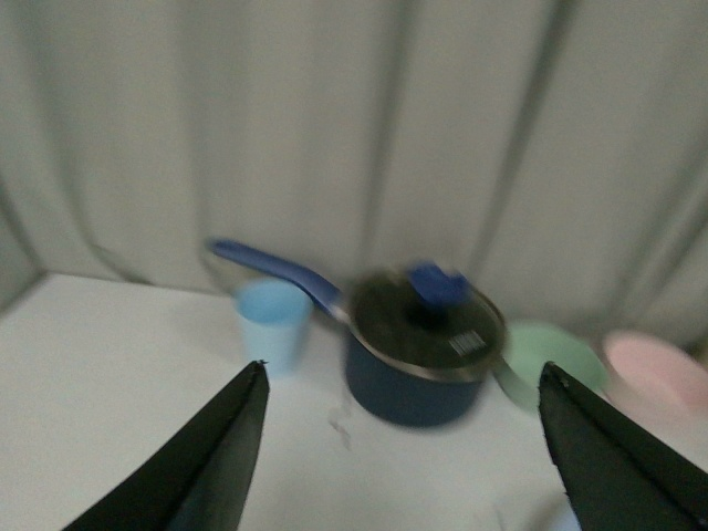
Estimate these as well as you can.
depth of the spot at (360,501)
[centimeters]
36.5 centimeters, roughly.

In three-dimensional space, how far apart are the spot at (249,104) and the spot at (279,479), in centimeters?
Best guess: 32.8 centimeters.

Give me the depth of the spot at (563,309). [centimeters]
It's 53.6 centimeters away.

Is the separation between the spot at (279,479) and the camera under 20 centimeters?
No.

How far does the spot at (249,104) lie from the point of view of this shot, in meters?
Approximately 0.393 meters.

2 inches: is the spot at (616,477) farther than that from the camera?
Yes.

